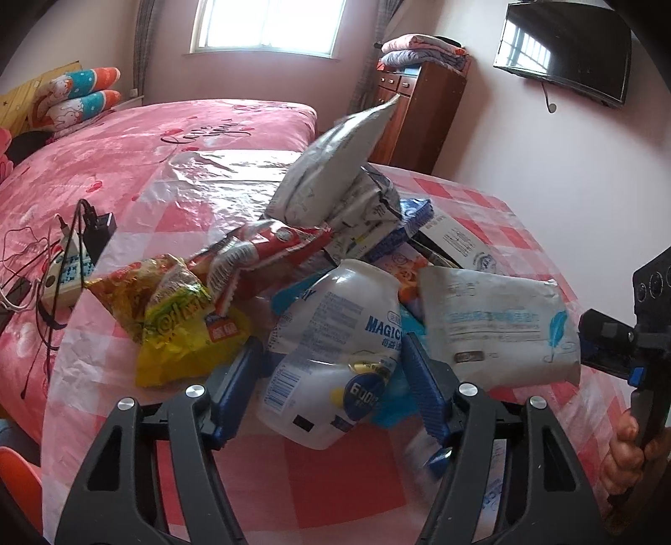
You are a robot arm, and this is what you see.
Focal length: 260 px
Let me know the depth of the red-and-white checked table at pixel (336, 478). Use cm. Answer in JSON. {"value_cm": 10}
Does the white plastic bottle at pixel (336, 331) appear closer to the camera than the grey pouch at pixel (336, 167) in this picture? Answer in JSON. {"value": true}
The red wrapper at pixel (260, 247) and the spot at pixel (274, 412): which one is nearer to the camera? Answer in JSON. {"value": "spot at pixel (274, 412)"}
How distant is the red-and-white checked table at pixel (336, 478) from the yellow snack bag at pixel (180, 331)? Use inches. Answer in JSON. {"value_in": 4}
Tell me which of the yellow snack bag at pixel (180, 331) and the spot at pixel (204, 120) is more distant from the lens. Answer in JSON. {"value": "spot at pixel (204, 120)"}
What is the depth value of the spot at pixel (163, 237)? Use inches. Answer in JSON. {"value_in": 8}
